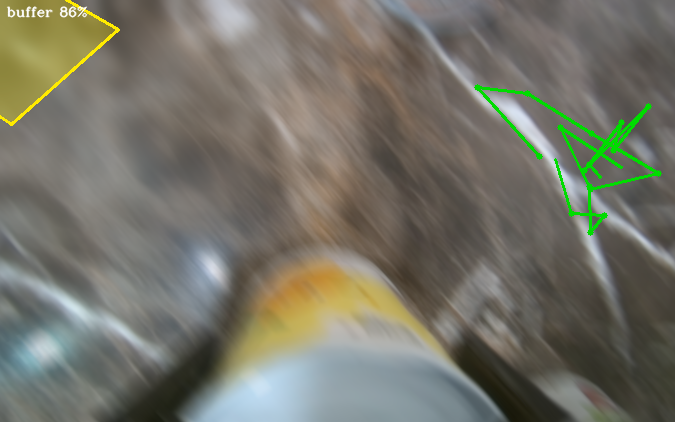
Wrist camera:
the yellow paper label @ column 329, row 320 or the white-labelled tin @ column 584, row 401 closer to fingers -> yellow paper label
